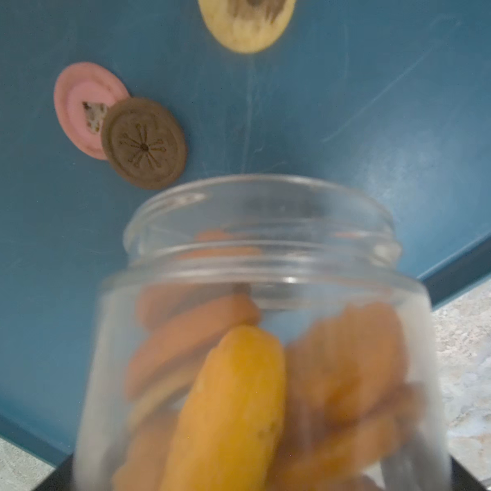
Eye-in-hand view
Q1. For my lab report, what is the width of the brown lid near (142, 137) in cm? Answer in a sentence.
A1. A gripper closing on the brown lid near (142, 137) needs an opening of about 3.1 centimeters.

